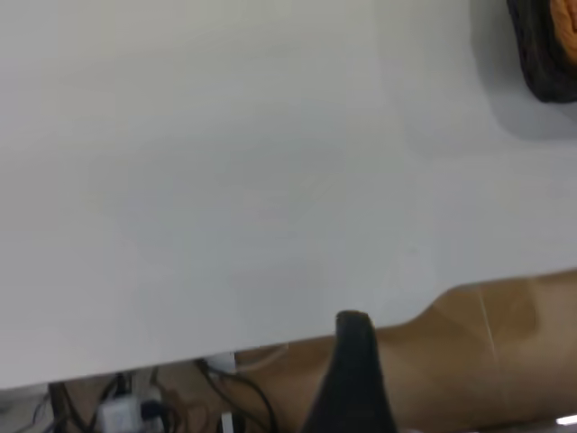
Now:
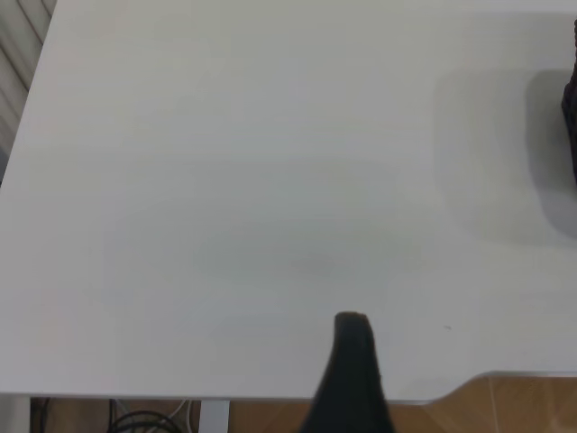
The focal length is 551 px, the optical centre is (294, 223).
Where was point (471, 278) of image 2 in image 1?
[430, 195]
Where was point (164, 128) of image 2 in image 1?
[96, 90]
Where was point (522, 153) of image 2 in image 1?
[467, 54]
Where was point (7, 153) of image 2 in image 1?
out of view
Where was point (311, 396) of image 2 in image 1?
[294, 336]
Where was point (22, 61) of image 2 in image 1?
out of view
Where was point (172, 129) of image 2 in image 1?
[105, 89]
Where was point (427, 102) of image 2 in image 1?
[366, 12]
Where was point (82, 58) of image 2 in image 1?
out of view
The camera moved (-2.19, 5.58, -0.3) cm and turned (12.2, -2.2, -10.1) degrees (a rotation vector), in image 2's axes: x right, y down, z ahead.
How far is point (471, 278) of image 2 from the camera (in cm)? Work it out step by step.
In image 1: (430, 195)
Lens distortion: small
Without the rotation = (430, 195) rotated by (-12.2, 2.2, 10.1) degrees = (447, 340)
Parallax in y = 340 − 278 = 62 px
Pixels from centre = 340 − 223 = 117 px
Depth = (focal length × move down − pixels from centre × move ahead) / parallax = (551 × 5.58 − 117 × (-0.3)) / 62 = (3074.58 − (-35.1)) / 62 = 3109.68 / 62 = 50.2 cm
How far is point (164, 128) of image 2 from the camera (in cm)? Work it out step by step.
In image 1: (96, 90)
Lens distortion: small
Without the rotation = (96, 90) rotated by (-12.2, 2.2, 10.1) degrees = (141, 181)
Parallax in y = 181 − 128 = 53 px
Pixels from centre = 181 − 223 = -42 px
Depth = (focal length × move down − pixels from centre × move ahead) / parallax = (551 × 5.58 − (-42) × (-0.3)) / 53 = (3074.58 − 12.6) / 53 = 3061.98 / 53 = 57.8 cm
